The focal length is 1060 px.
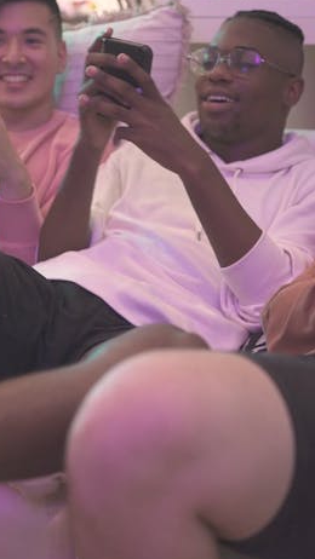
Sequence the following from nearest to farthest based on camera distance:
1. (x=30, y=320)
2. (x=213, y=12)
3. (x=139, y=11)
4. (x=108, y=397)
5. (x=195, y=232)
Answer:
(x=108, y=397)
(x=30, y=320)
(x=195, y=232)
(x=139, y=11)
(x=213, y=12)

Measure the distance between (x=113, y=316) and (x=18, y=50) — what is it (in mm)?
745

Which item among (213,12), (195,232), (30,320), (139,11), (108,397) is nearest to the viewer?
(108,397)

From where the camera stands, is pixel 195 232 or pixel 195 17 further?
pixel 195 17

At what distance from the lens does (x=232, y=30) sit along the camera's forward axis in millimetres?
2020

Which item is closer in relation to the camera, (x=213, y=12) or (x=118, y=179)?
(x=118, y=179)

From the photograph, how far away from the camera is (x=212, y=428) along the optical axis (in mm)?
988

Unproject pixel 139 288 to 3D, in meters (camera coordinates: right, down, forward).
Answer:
(-0.03, 0.02, 1.74)

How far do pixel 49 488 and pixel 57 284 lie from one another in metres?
0.40

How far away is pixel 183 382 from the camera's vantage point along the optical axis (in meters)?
0.99

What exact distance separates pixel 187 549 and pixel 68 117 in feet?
4.53

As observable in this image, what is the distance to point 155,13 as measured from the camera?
2283mm

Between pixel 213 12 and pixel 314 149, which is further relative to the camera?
pixel 213 12

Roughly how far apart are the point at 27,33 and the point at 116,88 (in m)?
0.56

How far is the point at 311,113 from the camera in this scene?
3055 millimetres

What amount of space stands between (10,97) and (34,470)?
1.21 m

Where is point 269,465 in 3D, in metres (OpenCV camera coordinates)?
(0.11, 0.18, 1.03)

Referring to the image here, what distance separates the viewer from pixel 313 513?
111 cm

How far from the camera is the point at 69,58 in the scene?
2294 mm

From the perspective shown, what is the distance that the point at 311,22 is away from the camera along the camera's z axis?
108 inches

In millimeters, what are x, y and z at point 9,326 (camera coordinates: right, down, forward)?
(-214, 67, 1520)

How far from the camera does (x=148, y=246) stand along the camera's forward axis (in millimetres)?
1881

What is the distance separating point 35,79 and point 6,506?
1.02m
